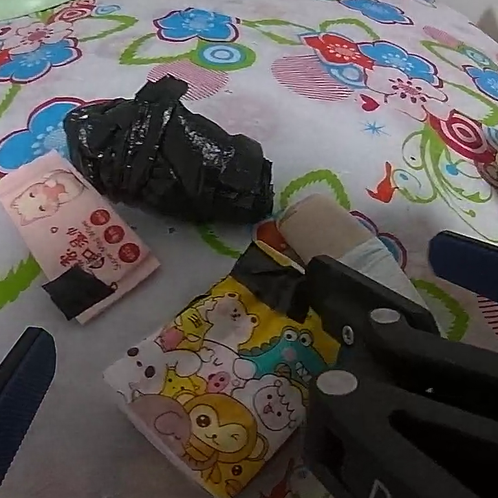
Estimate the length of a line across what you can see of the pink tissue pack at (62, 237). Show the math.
Physical size: about 4.0 cm
Edge pixels: (35, 259), (109, 202)
Apparent size = sqrt((109 - 35)^2 + (259 - 202)^2) = 93 px
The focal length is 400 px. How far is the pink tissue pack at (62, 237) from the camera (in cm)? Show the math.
Depth = focal length * physical size / apparent size = 400 * 4.0 / 93 = 17.2 cm
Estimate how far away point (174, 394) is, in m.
0.104
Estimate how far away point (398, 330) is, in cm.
7.0
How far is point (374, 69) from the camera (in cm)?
26.7
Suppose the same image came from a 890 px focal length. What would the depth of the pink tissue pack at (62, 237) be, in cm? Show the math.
Depth = focal length * physical size / apparent size = 890 * 4.0 / 93 = 38.3 cm
